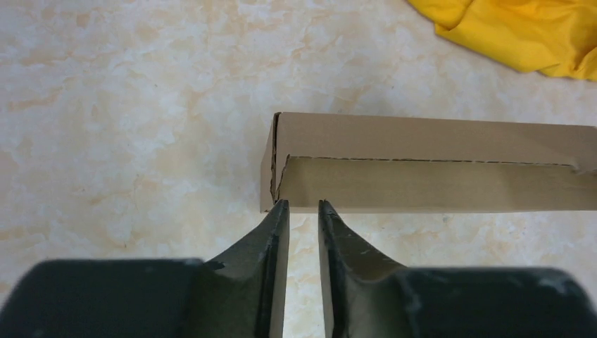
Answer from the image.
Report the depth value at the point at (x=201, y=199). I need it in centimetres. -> 35.4 centimetres
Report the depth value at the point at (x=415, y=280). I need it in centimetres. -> 3.2 centimetres
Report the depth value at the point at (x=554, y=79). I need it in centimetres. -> 47.6 centimetres
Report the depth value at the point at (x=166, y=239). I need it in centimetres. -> 34.0 centimetres
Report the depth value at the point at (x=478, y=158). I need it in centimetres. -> 18.3 centimetres
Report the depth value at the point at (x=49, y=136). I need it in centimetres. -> 33.6 centimetres
